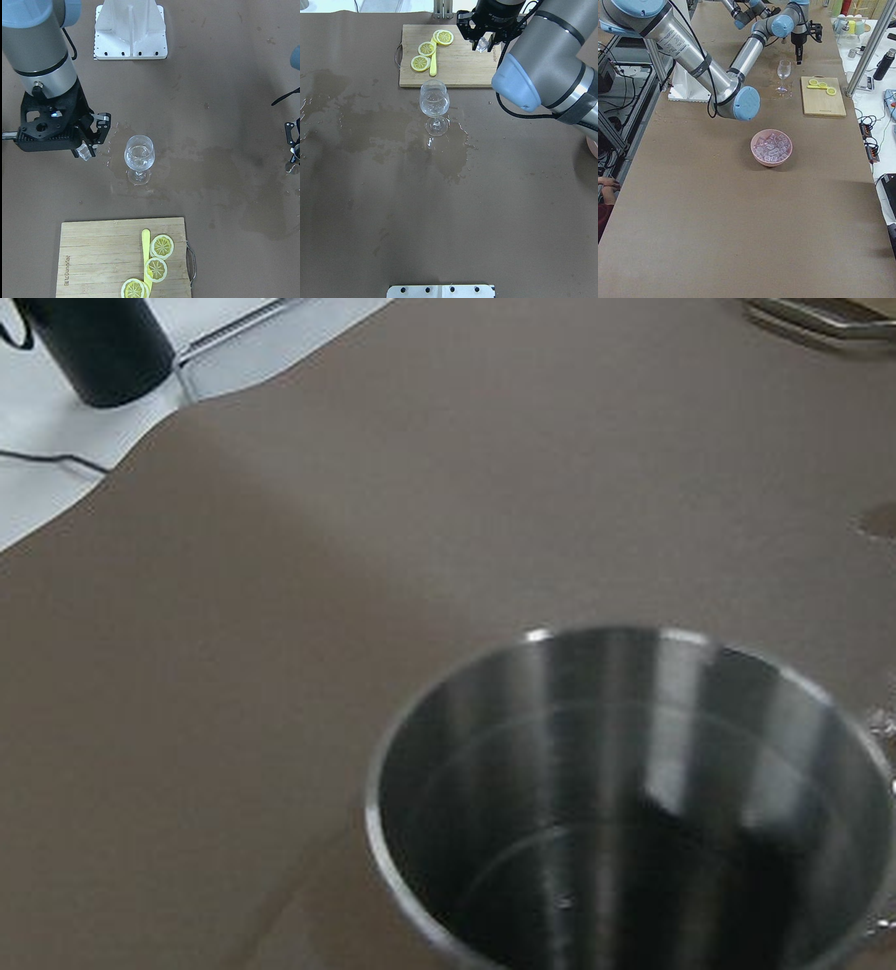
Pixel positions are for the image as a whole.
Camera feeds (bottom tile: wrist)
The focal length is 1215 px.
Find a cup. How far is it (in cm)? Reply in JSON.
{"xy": [633, 825], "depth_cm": 18.7}
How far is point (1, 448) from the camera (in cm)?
80.8
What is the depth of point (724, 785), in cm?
18.1
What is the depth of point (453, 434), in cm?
47.9
